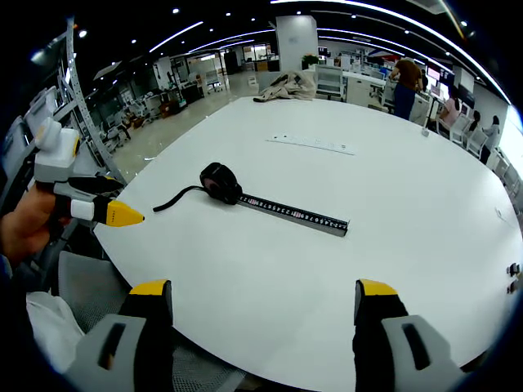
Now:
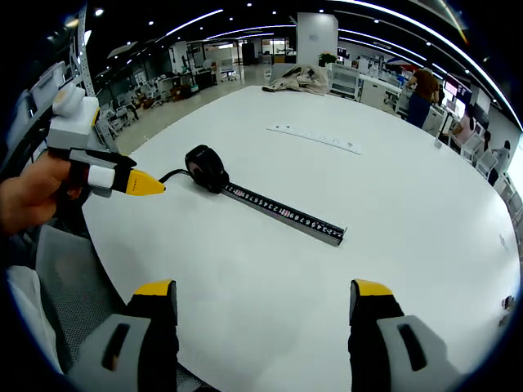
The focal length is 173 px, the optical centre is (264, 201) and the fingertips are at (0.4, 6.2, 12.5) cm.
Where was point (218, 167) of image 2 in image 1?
[233, 181]
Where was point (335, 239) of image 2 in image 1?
[341, 231]
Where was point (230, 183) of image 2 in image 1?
[244, 194]
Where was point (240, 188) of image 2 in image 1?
[254, 197]
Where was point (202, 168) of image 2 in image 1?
[218, 183]
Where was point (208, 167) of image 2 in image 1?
[224, 182]
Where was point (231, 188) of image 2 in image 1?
[245, 198]
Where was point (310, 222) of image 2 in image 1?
[319, 219]
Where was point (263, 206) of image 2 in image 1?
[276, 211]
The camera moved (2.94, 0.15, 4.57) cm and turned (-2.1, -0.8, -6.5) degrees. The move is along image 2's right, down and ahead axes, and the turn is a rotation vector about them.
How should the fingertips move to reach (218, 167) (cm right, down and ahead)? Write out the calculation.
In image 1: (233, 181)
Lens distortion: small
With the camera's turn undone = (233, 181) rotated by (2.1, 0.8, 6.5) degrees = (238, 171)
Parallax in x = 238 - 218 = 20 px
Pixels from centre = 238 - 264 = -26 px
Depth = (focal length · move right - pixels from centre · move ahead) / parallax = (173 · 2.94 - (-26) · 4.57) / 20 = (508.62 - (-118.82)) / 20 = 627.44 / 20 = 31.4 cm
Right of the camera ≈ -8.7 cm
Down from the camera ≈ -6.4 cm
From the fingertips = (right, down, depth) - fingertips = (-8.7, -6.4, 31.4) - (0.4, 6.2, 12.5) = (-9.1, -12.6, 18.9) cm
Is that point where the fingertips would close? no
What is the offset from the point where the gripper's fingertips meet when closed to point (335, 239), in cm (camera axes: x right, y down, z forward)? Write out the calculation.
In image 1: (341, 231)
Lens distortion: small
With the camera's turn undone = (341, 231) rotated by (2.1, 0.8, 6.5) degrees = (340, 233)
Parallax in y = 233 - 239 = -6 px, too small to triangulate
Depth by eye ≈ 24.9 cm
Right of the camera ≈ 11.0 cm
Down from the camera ≈ 5.9 cm
From the fingertips = (right, down, depth) - fingertips = (11.0, 5.9, 24.9) - (0.4, 6.2, 12.5) = (10.6, -0.3, 12.4) cm
Is that point where the fingertips would close? no
